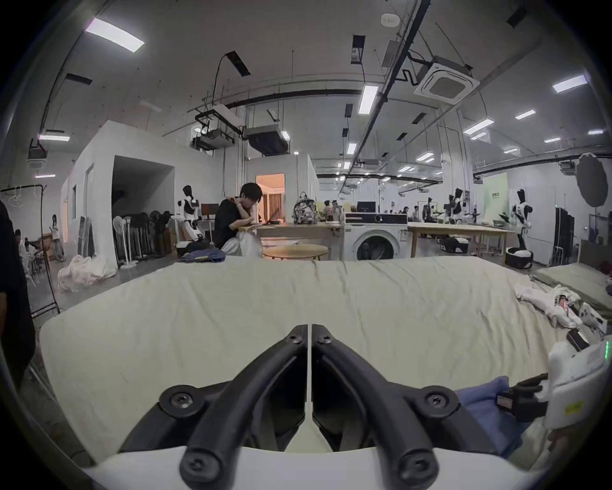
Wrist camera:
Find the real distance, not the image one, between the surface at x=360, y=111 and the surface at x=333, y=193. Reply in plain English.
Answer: Approximately 4.98 meters.
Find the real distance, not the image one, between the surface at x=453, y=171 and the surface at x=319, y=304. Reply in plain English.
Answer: Approximately 7.29 meters.
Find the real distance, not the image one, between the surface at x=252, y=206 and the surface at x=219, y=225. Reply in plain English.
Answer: Approximately 0.38 meters.
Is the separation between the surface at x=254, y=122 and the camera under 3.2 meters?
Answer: no
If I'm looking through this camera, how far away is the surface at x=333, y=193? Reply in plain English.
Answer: The camera is 8.47 meters from the surface at x=333, y=193.
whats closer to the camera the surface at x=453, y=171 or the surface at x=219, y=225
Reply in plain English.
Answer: The nearer one is the surface at x=219, y=225.
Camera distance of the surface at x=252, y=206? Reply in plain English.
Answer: Looks like 1.76 meters.
